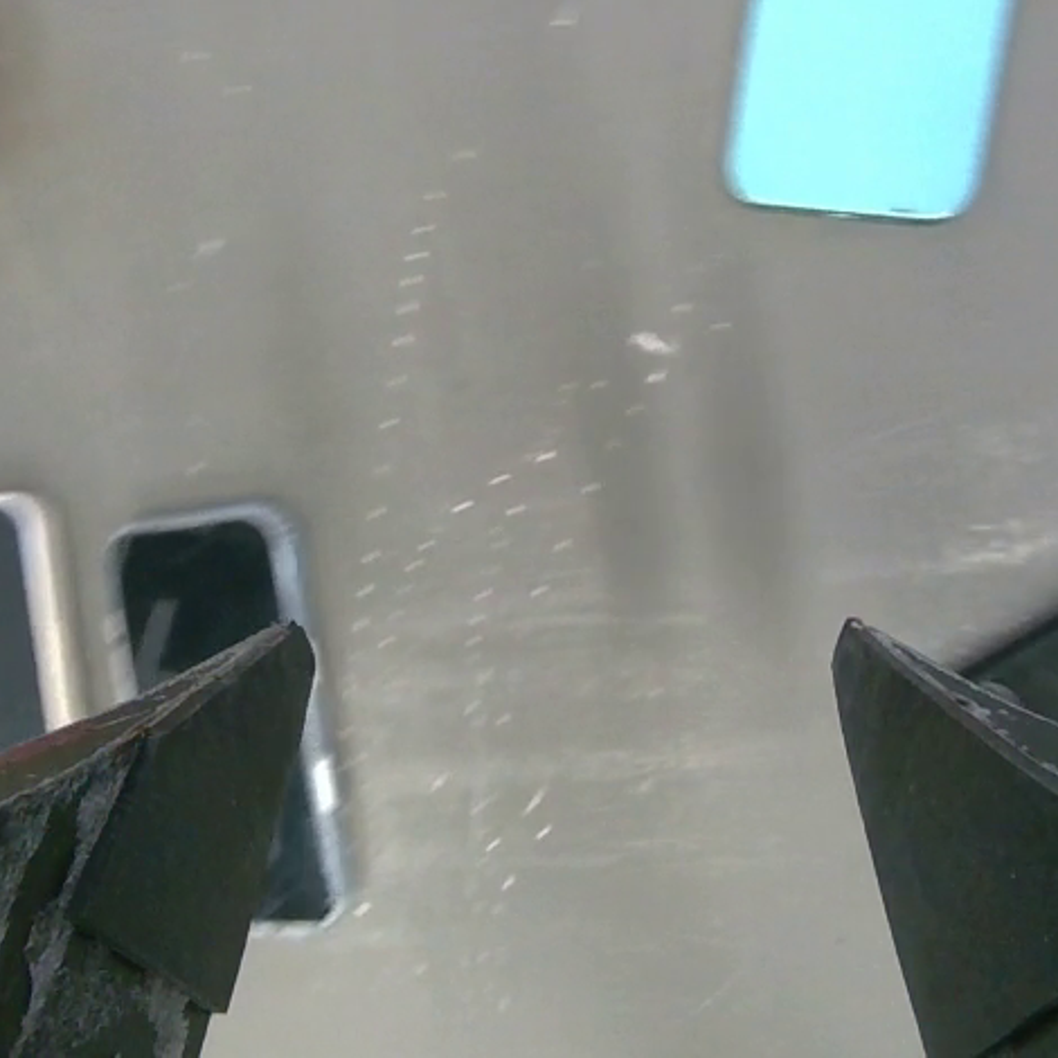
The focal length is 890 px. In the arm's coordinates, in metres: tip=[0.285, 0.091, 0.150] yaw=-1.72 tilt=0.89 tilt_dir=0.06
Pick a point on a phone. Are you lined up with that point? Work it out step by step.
Phone: pixel (867, 91)
Where the gripper would land, going straight down: (681, 587)
Gap right in the picture: about 0.055 m
Gap up in the picture: about 0.146 m
Picture right, in the arm's axes = (cos(yaw), sin(yaw)) = (cos(-1.72), sin(-1.72)) = (-0.149, -0.989)
Picture up, in the arm's axes = (-sin(yaw), cos(yaw)) = (0.989, -0.149)
Move = gap right * picture right + gap up * picture up = 0.055 * (-0.149, -0.989) + 0.146 * (0.989, -0.149) = (0.136, -0.076) m
Target = tip + move = (0.285, 0.091) + (0.136, -0.076) = (0.421, 0.015) m
Length of the move = sqrt(0.136^2 + (-0.076)^2) = 0.156 m
Lined up (within 0.02 m)? 0.156 >= 0.02, so no
